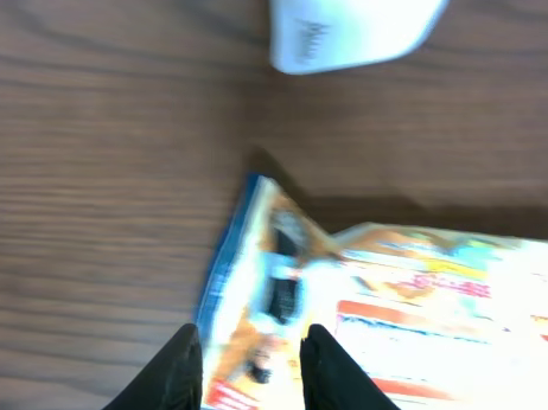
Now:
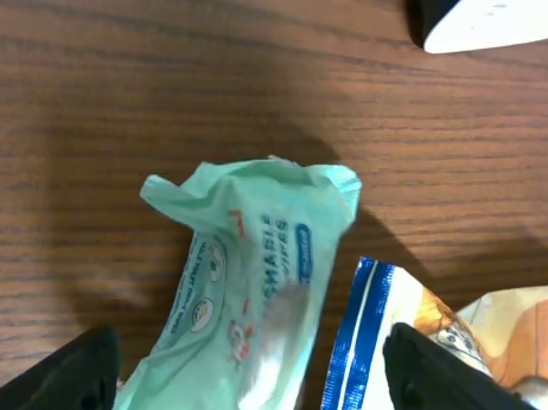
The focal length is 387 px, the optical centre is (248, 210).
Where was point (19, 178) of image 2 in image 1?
[30, 158]
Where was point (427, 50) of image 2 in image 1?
[284, 72]
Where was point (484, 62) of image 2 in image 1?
[337, 77]
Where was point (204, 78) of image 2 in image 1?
[133, 100]
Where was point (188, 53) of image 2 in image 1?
[124, 86]
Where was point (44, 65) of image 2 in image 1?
[45, 97]
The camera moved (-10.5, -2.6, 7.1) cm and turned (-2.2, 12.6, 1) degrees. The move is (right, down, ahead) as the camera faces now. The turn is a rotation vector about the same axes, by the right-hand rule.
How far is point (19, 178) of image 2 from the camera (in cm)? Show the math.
In image 1: (30, 158)
Lens distortion: small
Corrected for the turn = (30, 158) rotated by (2.2, -12.6, -1) degrees = (-104, 138)
Parallax in x = -104 − 19 = -123 px
Pixels from centre = -104 − 248 = -352 px
Depth = (focal length × move right − pixels from centre × move ahead) / parallax = (387 × (-10.5) − (-352) × 7.1) / (-123) = (-4063.5 − (-2499.2)) / (-123) = -1564.3 / (-123) = 12.7 cm
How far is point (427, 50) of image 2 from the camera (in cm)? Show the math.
In image 1: (284, 72)
Lens distortion: small
Corrected for the turn = (284, 72) rotated by (2.2, -12.6, -1) degrees = (196, 54)
Parallax in x = 196 − 427 = -231 px
Pixels from centre = 196 − 248 = -52 px
Depth = (focal length × move right − pixels from centre × move ahead) / parallax = (387 × (-10.5) − (-52) × 7.1) / (-231) = (-4063.5 − (-369.2)) / (-231) = -3694.3 / (-231) = 16.0 cm
